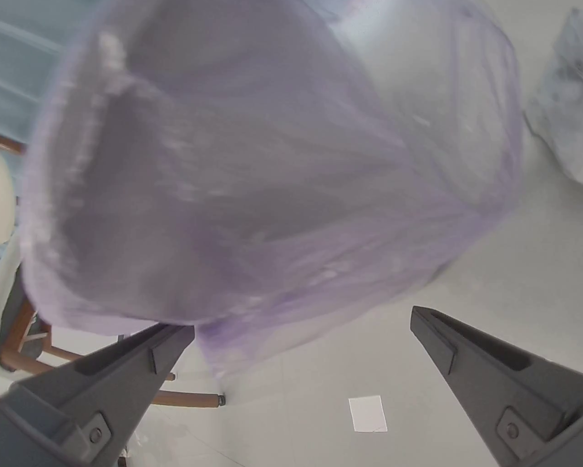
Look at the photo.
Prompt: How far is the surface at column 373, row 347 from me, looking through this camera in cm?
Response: 20.5 centimeters

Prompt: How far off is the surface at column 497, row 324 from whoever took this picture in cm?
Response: 12.8 centimeters

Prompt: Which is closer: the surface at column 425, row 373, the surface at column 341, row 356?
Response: the surface at column 425, row 373

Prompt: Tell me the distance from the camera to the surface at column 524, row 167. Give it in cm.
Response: 14.1 centimeters

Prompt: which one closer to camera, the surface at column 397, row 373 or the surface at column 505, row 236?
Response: the surface at column 505, row 236

